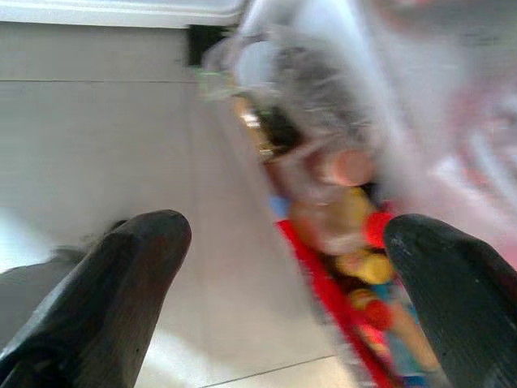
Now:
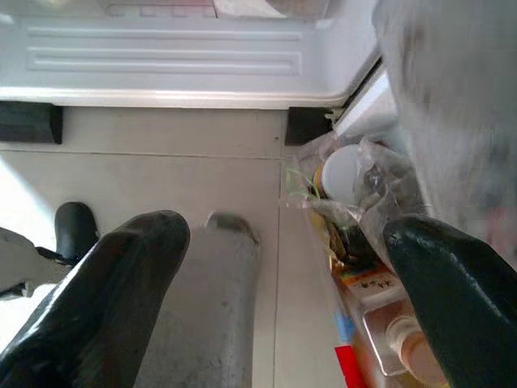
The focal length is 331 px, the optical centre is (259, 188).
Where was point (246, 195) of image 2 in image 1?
[151, 119]
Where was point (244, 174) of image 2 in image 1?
[147, 97]
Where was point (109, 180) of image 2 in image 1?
out of view
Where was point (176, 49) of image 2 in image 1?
out of view
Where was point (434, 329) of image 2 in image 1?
on the gripper
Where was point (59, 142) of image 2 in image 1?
out of view
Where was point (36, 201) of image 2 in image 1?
out of view
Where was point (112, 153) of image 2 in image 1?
out of view
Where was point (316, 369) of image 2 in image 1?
[240, 276]
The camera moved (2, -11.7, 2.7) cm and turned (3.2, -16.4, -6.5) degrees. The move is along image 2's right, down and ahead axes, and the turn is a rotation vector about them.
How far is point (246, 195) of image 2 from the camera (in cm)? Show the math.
In image 1: (151, 119)
Lens distortion: small
Corrected for the turn = (151, 119) rotated by (-3.2, 16.4, 6.5) degrees = (257, 135)
Shift in y = 135 - 195 = -60 px
Pixels from centre = 135 - 188 = -53 px
Depth = (focal length * move down - pixels from centre * move ahead) / shift = (331 * (-11.7) - (-53) * 2.7) / (-60) = (-3872.7 - (-143.1)) / (-60) = -3729.6 / (-60) = 62.2 cm
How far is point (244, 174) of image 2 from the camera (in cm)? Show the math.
In image 1: (147, 97)
Lens distortion: small
Corrected for the turn = (147, 97) rotated by (-3.2, 16.4, 6.5) degrees = (256, 114)
Shift in y = 114 - 174 = -60 px
Pixels from centre = 114 - 188 = -74 px
Depth = (focal length * move down - pixels from centre * move ahead) / shift = (331 * (-11.7) - (-74) * 2.7) / (-60) = (-3872.7 - (-199.8)) / (-60) = -3672.9 / (-60) = 61.2 cm
